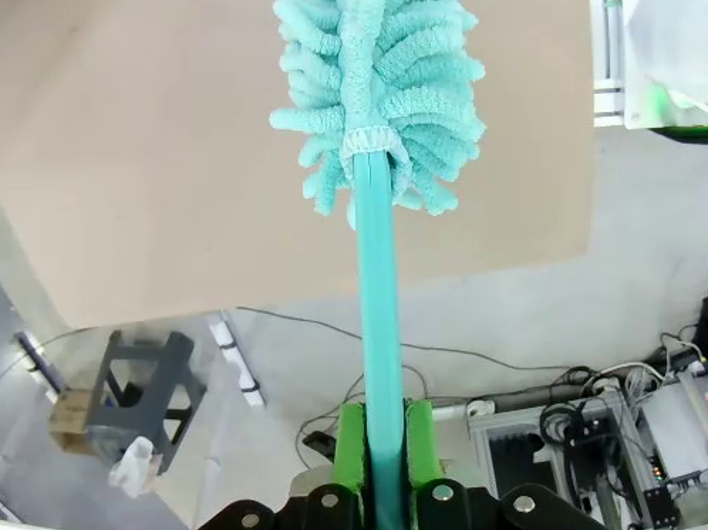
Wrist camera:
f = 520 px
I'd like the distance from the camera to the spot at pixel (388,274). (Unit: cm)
About 13.1cm.
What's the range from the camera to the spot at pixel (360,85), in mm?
About 124mm.
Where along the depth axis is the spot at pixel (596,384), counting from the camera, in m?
About 1.798m.
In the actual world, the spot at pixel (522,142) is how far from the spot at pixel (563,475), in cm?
About 156.0cm.
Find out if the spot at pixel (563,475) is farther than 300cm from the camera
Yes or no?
No.
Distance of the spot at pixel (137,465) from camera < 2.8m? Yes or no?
Yes.
